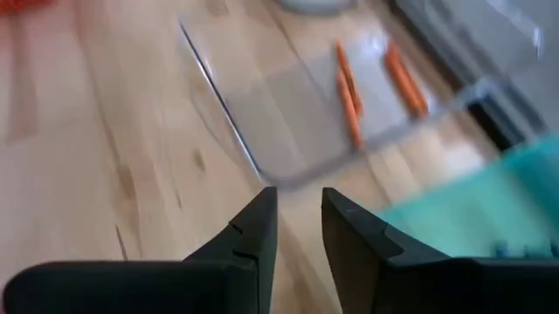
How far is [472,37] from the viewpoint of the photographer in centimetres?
32.6

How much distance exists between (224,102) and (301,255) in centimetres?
16.5

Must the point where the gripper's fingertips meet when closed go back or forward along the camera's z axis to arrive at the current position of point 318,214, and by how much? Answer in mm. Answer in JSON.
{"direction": "forward", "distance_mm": 142}

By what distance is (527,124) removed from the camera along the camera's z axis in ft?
0.915

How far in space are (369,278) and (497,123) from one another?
0.297 metres

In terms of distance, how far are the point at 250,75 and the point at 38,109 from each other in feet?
0.699

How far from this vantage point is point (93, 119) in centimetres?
27.7

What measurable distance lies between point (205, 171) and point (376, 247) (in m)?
0.217

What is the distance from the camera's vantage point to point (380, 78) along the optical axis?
0.308 m

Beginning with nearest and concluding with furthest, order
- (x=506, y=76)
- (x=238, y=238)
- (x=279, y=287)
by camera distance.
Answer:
(x=238, y=238) → (x=279, y=287) → (x=506, y=76)

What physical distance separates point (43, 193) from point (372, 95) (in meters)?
0.326

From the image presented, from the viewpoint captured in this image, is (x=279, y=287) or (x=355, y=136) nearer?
(x=279, y=287)

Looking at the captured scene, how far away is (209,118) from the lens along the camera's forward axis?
0.283 meters

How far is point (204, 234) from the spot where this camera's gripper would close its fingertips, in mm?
158

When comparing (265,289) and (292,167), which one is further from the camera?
(292,167)

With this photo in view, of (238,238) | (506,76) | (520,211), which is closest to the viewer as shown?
(238,238)

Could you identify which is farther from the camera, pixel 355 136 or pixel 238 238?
pixel 355 136

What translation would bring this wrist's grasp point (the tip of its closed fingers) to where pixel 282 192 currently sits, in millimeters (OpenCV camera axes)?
(-6, 15, 148)

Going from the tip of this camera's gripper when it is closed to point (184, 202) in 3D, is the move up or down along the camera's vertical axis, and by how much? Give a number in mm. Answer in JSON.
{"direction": "down", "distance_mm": 24}

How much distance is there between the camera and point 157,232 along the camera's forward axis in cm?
24.0

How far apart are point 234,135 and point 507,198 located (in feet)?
0.861

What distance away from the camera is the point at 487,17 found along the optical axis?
0.348 meters

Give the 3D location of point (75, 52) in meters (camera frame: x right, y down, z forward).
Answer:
(-0.220, -0.111, 0.307)

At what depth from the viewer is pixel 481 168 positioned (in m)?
0.273

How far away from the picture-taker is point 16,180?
251mm

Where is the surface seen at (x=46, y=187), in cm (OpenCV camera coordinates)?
(-20.5, 2.9, 25.0)

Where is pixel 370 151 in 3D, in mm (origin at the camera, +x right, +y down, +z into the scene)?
(91, -3, 276)
